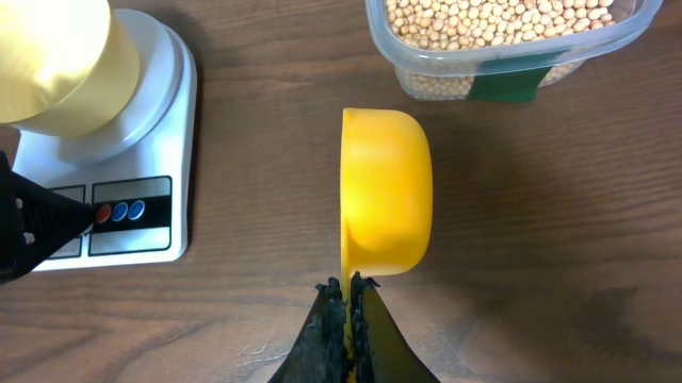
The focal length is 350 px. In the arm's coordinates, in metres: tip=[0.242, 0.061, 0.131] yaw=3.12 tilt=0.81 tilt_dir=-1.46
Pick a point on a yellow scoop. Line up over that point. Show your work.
Yellow scoop: at (387, 179)
Where the gripper would land: (368, 320)
Error right in the image ≈ 0.016 m
Error up in the image ≈ 0.039 m
Image right, in the arm's axes = (cos(yaw), sin(yaw)) = (cos(3.12), sin(3.12)) = (-1.000, 0.022)
Image up, in the arm's axes = (-sin(yaw), cos(yaw)) = (-0.022, -1.000)
Move = error right × image right + error up × image up = 0.016 × (-1.000, 0.022) + 0.039 × (-0.022, -1.000) = (-0.017, -0.039) m
Target = tip + move = (0.242, 0.061) + (-0.017, -0.039) = (0.225, 0.022) m
Distance to move = √((-0.017)² + (-0.039)²) = 0.043 m
Lined up to begin with (within 0.02 m)? 0.043 ≥ 0.02, so no
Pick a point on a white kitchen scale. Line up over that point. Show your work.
White kitchen scale: at (117, 168)
Where the gripper would land: (368, 320)
Error right in the image ≈ -0.189 m
Error up in the image ≈ 0.109 m
Image right, in the arm's axes = (cos(yaw), sin(yaw)) = (cos(3.12), sin(3.12)) = (-1.000, 0.022)
Image up, in the arm's axes = (-sin(yaw), cos(yaw)) = (-0.022, -1.000)
Move = error right × image right + error up × image up = -0.189 × (-1.000, 0.022) + 0.109 × (-0.022, -1.000) = (0.187, -0.113) m
Target = tip + move = (0.242, 0.061) + (0.187, -0.113) = (0.429, -0.052) m
Distance to move = √(0.187² + (-0.113)²) = 0.218 m
Lined up to begin with (within 0.02 m)? 0.218 ≥ 0.02, so no
